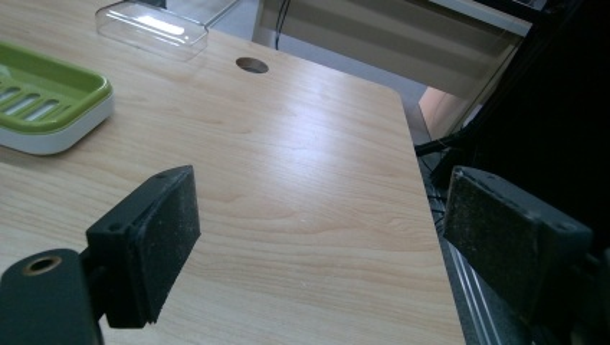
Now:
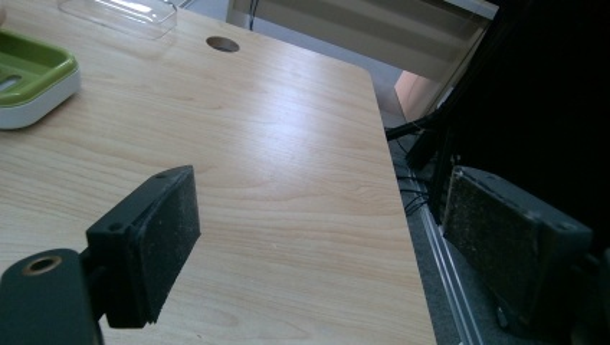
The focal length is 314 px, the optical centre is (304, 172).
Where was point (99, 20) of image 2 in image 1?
[134, 43]
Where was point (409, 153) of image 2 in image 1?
[434, 171]
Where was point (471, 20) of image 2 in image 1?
[501, 37]
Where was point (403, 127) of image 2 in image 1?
[428, 145]
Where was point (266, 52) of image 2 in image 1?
[295, 73]
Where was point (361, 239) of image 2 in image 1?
[395, 278]
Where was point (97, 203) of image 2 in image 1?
hidden
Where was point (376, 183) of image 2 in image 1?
[409, 214]
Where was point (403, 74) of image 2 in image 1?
[428, 90]
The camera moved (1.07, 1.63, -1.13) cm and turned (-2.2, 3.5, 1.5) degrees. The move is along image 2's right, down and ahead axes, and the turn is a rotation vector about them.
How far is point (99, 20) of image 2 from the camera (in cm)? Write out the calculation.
Same point in image 1: (134, 43)
Lens distortion: small
Corrected for the turn = (134, 43) rotated by (2.2, -3.5, -1.5) degrees = (101, 29)
Shift in y = 29 - 20 = 9 px, too small to triangulate
Depth ≈ 40.0 cm
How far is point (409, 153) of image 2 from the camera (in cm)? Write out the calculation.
Same point in image 1: (434, 171)
Lens distortion: small
Corrected for the turn = (434, 171) rotated by (2.2, -3.5, -1.5) degrees = (412, 156)
Shift in x = 412 - 409 = 3 px, too small to triangulate
Depth ≈ 138.8 cm
